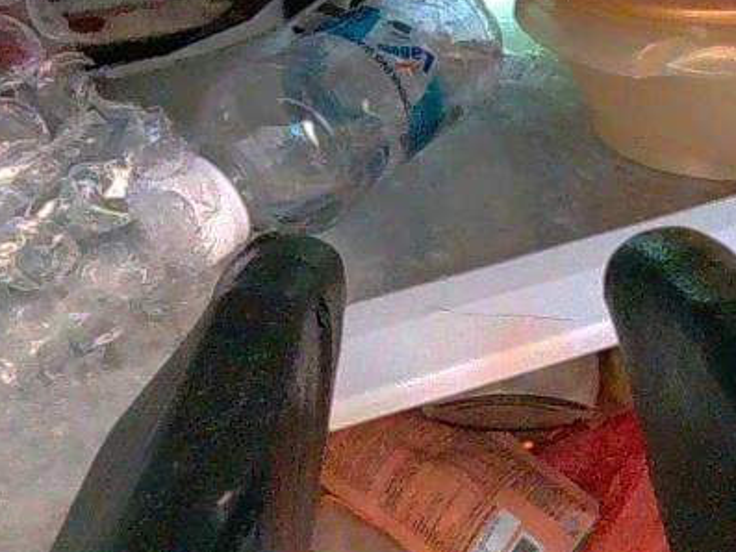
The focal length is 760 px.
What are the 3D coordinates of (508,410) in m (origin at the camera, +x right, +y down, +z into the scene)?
(0.065, 0.061, 0.348)

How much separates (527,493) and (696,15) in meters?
0.222

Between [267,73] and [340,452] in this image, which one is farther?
[340,452]

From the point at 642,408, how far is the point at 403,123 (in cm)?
13.6

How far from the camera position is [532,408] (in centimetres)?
34.6

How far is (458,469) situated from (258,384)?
28.9 cm

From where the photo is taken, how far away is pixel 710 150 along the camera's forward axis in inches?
8.86

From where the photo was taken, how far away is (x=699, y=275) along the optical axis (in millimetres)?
82

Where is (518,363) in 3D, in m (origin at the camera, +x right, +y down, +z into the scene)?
(0.037, 0.022, 0.187)

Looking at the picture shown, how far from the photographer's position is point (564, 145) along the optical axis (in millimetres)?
269

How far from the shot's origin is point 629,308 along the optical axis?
0.095 meters

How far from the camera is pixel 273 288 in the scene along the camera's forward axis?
8.2cm

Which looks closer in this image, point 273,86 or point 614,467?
point 273,86

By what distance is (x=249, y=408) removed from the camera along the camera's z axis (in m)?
0.065

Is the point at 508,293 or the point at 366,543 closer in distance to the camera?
the point at 508,293

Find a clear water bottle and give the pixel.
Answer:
(342, 104)

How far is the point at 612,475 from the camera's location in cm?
33.6

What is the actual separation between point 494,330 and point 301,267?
0.113m
